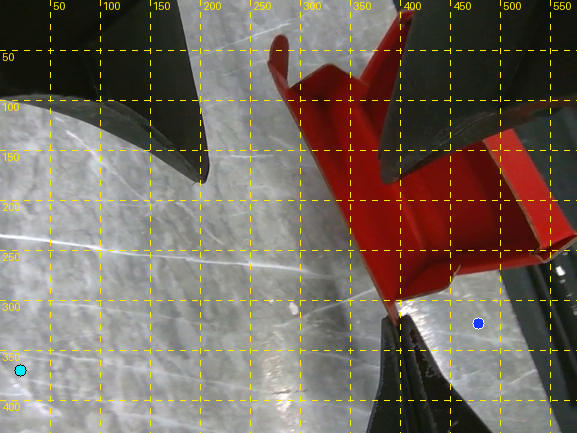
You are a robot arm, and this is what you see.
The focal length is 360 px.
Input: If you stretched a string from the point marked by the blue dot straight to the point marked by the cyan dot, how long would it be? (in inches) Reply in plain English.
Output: 12.0in
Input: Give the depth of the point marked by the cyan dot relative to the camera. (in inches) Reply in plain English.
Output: 9.4in, roughly.
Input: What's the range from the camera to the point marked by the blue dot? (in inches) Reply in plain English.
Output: The point marked by the blue dot sits about 8.7in away.
